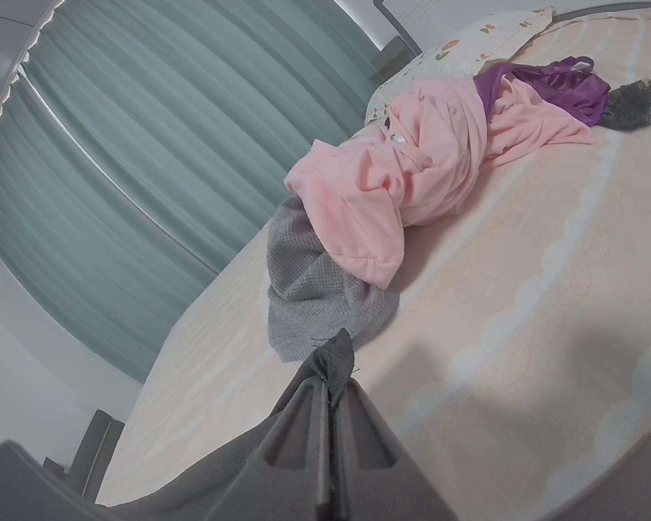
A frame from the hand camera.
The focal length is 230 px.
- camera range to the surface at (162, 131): 105.1 centimeters
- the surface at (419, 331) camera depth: 14.6 centimeters
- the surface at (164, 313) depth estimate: 151.4 centimeters
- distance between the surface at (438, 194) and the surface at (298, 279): 13.0 centimeters
